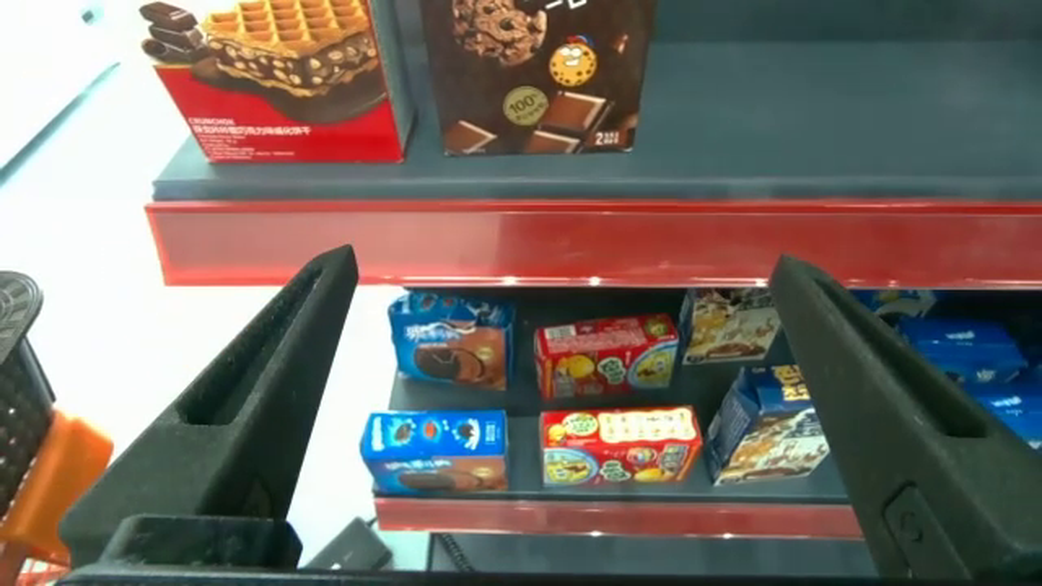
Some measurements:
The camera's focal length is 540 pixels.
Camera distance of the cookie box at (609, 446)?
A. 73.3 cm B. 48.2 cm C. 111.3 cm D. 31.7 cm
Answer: B.
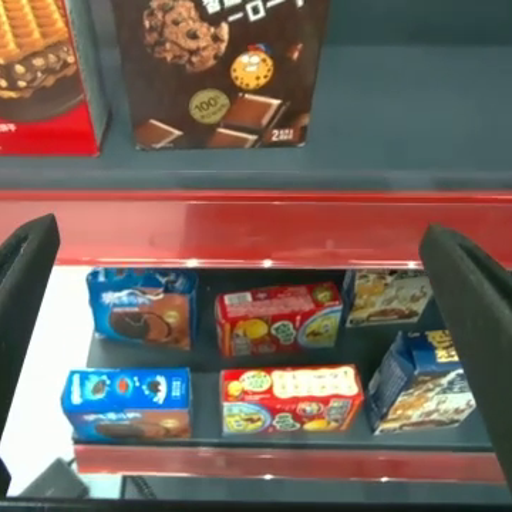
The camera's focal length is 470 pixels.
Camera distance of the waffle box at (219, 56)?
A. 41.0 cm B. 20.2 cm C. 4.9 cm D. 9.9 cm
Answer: B.
